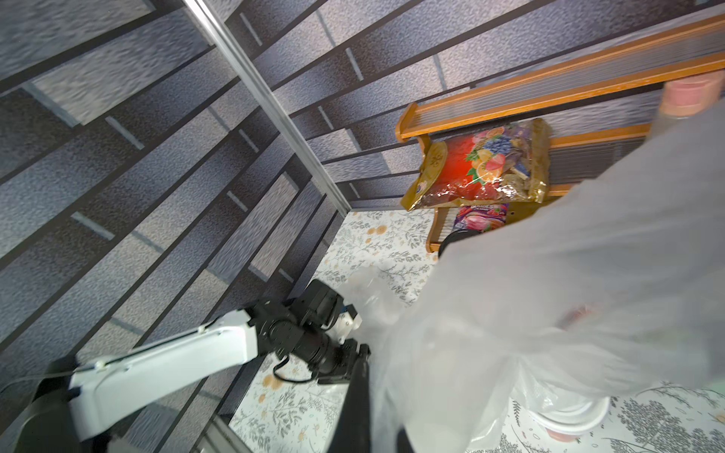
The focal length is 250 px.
Input: Which is closer to where the photo was taken from, the spot at pixel x=376, y=181 or the spot at pixel x=259, y=39? Tell me briefly.
Output: Pretty sure it's the spot at pixel x=259, y=39.
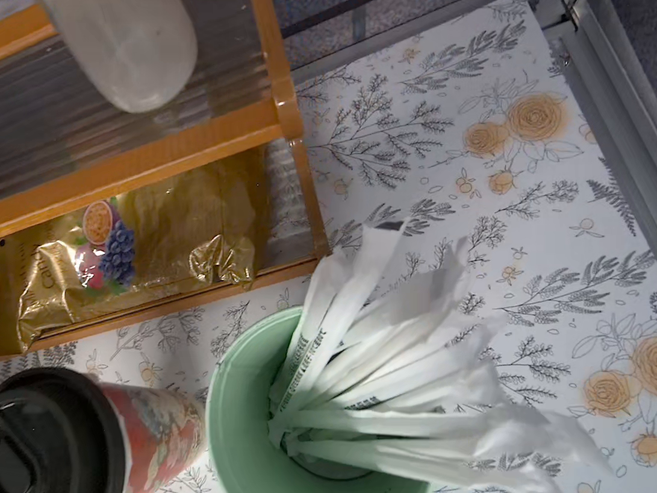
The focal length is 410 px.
Input: Which is closer to where the photo was taken from, the spot at pixel x=465, y=358 or the spot at pixel x=10, y=47? Tell me briefly.
Output: Pretty sure it's the spot at pixel x=465, y=358.
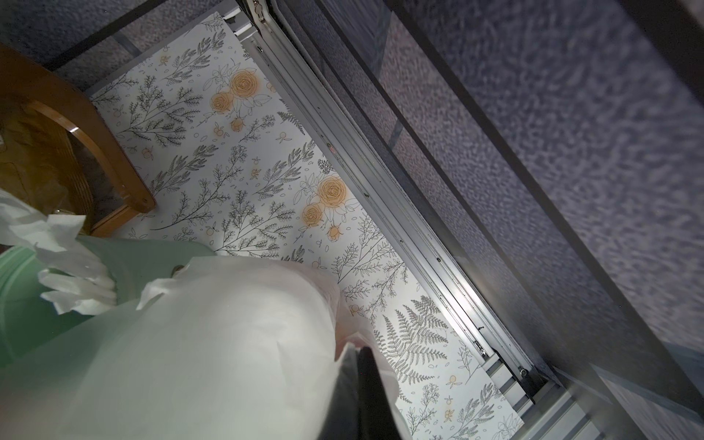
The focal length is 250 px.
Input: Which is closer to where the photo was taken from, the spot at pixel x=131, y=186 or the spot at pixel x=491, y=348? Tell me briefly.
Output: Pretty sure it's the spot at pixel x=131, y=186.
